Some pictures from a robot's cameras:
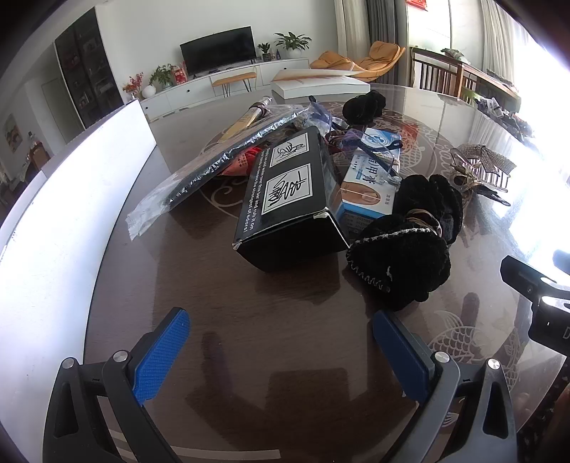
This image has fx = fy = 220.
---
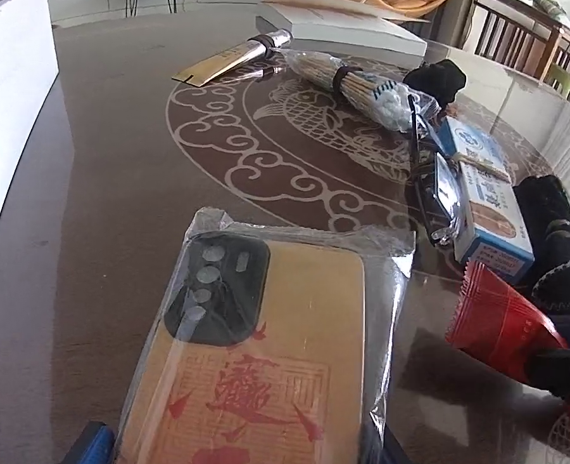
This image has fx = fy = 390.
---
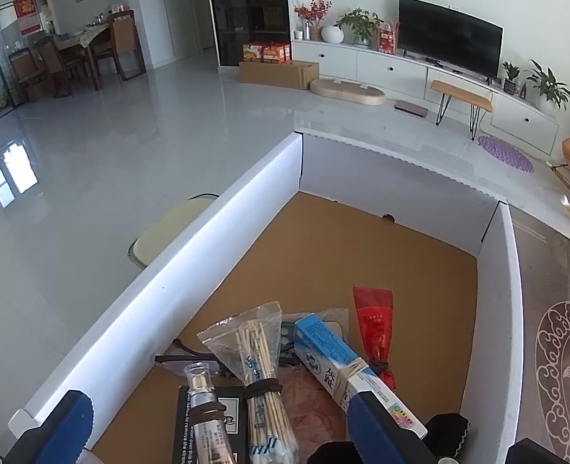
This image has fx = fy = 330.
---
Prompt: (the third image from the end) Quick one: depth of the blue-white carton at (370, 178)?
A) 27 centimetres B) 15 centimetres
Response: B

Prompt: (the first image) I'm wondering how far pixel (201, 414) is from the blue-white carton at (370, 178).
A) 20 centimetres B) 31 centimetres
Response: A

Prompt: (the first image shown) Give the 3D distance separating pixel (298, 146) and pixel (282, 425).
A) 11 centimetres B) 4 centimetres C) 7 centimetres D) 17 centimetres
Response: D

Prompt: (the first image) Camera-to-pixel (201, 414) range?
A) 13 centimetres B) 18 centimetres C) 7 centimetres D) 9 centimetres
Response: D

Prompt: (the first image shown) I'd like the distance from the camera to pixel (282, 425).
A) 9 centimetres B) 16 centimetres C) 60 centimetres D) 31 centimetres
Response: A

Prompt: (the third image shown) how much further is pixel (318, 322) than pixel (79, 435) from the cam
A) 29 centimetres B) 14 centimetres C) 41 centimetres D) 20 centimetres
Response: D

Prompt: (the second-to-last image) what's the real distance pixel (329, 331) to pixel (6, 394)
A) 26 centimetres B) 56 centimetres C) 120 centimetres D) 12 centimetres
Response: D

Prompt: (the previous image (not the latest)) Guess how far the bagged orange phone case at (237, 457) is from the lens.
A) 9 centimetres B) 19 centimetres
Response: A

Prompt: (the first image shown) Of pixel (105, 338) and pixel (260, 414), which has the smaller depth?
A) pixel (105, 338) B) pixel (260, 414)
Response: B

